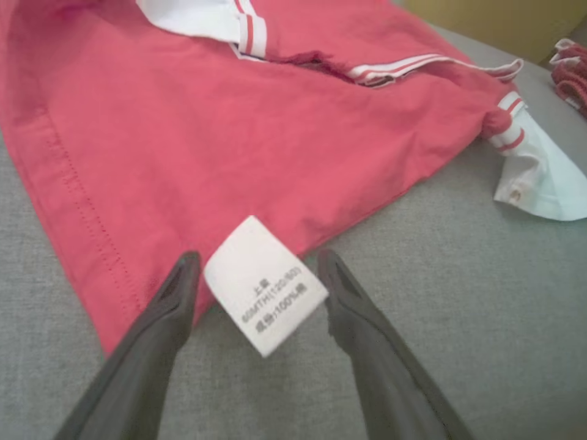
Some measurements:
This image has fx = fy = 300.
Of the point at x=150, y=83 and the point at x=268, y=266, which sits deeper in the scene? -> The point at x=150, y=83.
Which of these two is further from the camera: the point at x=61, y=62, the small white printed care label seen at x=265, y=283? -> The point at x=61, y=62.
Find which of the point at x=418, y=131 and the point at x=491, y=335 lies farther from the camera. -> The point at x=418, y=131.
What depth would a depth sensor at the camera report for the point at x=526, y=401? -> 16.5 centimeters.
